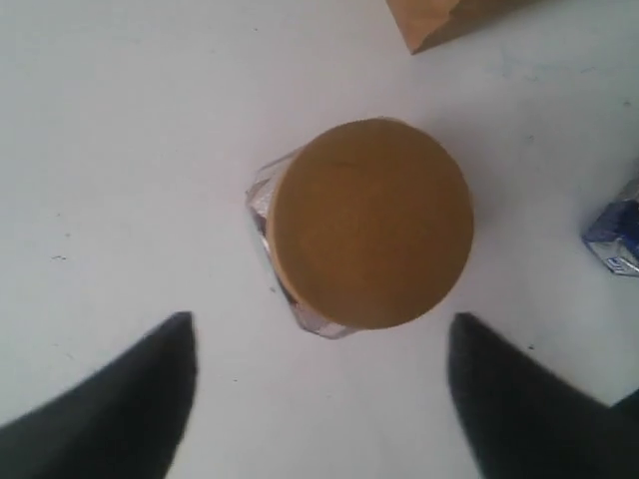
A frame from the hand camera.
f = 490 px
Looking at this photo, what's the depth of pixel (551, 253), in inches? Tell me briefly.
About 15.9 inches from the camera.
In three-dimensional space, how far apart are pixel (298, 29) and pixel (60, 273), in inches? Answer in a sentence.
I get 9.9 inches.
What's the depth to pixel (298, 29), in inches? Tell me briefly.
Roughly 15.2 inches from the viewpoint.
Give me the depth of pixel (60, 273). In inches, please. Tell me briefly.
Estimated at 13.6 inches.
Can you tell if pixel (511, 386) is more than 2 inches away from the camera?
yep
